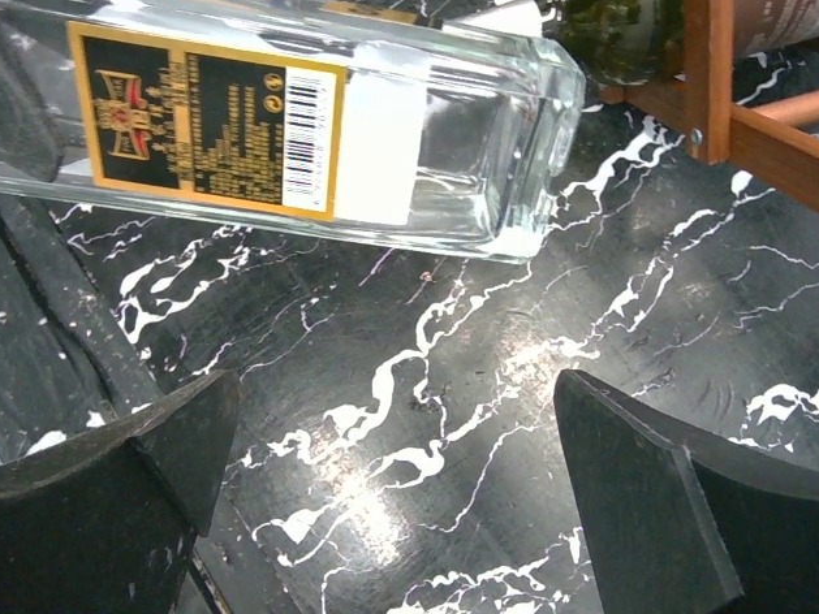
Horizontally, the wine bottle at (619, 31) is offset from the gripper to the right.
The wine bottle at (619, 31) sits 24.1 cm from the camera.
